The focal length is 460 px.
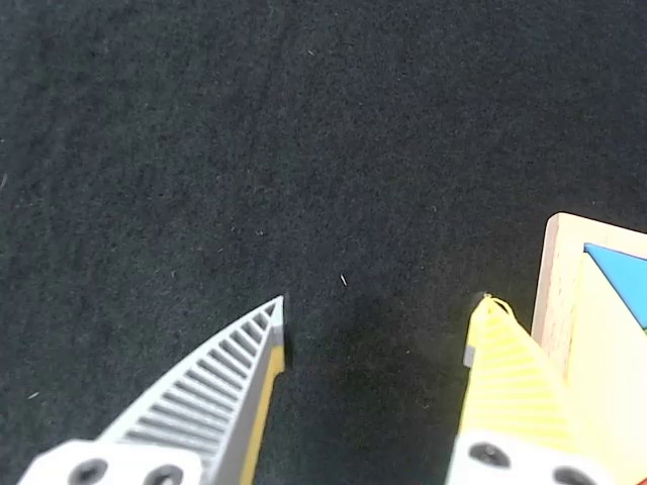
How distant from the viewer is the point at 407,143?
0.606 ft

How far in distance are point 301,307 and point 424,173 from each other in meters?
0.071

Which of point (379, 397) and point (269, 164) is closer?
point (379, 397)

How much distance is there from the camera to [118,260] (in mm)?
168

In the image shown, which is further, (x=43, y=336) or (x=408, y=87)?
(x=408, y=87)

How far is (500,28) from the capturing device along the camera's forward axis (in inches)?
7.92

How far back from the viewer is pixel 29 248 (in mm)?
168

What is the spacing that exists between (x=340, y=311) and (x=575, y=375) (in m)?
0.077

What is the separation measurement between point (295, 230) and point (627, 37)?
6.72 inches

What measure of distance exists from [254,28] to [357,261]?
110 millimetres

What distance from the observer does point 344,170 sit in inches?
7.12

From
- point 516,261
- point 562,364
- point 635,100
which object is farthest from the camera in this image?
point 635,100

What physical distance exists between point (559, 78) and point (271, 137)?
0.124 metres

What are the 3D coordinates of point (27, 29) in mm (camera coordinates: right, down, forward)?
(-120, -87, 194)

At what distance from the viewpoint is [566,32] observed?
0.661 ft

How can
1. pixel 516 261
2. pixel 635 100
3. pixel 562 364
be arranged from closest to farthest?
pixel 562 364
pixel 516 261
pixel 635 100

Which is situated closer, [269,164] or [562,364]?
[562,364]

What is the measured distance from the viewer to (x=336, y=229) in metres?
0.174

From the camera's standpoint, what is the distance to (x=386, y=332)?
0.164 m

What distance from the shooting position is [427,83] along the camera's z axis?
0.193 meters

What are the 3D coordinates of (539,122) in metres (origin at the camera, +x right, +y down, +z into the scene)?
(0.093, -0.047, 0.189)

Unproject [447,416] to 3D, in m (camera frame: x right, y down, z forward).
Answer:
(0.046, 0.061, 0.157)

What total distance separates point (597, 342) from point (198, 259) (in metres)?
0.138
